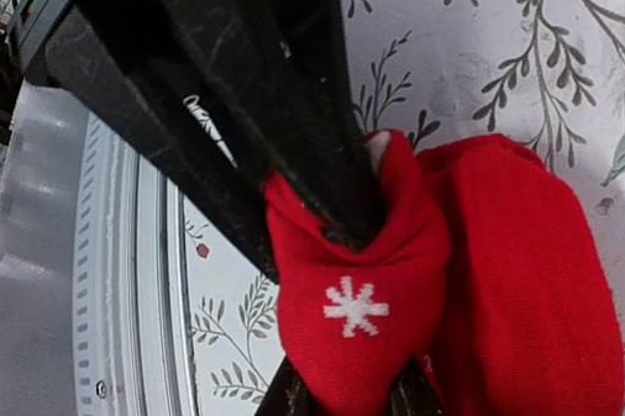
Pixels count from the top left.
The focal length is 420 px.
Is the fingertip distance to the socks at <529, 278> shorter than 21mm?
No.
